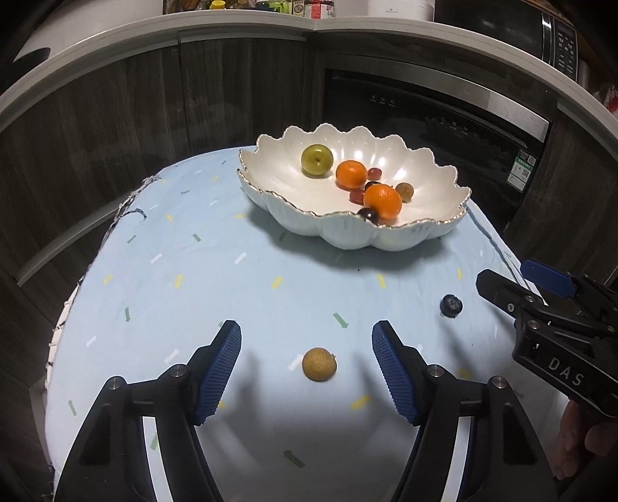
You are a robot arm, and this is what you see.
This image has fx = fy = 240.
The width across the brown longan works out to 2 cm.
From the lens, the brown longan is about 14 cm away.
